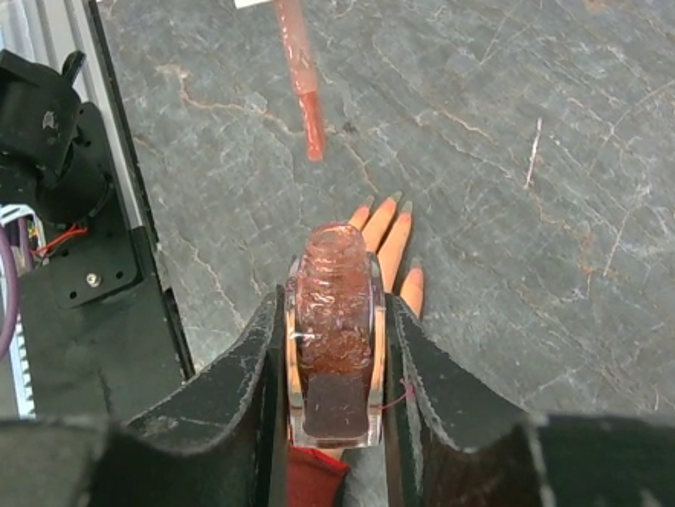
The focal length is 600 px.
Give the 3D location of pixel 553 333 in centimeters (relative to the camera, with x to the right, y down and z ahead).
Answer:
(15.3, 5.7, 42.2)

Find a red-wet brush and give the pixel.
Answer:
(304,89)

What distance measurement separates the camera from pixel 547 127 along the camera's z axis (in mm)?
485

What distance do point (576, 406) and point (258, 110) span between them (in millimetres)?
356

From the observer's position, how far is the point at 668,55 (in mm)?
493

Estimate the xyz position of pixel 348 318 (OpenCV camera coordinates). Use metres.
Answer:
(0.002, 0.012, 0.116)

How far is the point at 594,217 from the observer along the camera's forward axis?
0.449 metres

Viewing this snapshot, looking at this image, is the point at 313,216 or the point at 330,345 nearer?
the point at 330,345

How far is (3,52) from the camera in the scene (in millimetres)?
390

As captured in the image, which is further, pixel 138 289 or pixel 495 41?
pixel 495 41

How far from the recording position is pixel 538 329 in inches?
16.74

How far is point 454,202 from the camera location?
473 millimetres

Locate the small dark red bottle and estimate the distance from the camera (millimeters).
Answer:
(333, 333), 115 millimeters

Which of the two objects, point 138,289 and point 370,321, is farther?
point 138,289

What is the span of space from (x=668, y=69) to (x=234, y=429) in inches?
21.12

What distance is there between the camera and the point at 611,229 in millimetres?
444

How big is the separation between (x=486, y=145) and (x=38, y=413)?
0.407m

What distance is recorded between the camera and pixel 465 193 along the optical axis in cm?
47.5

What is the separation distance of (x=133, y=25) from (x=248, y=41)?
0.431ft
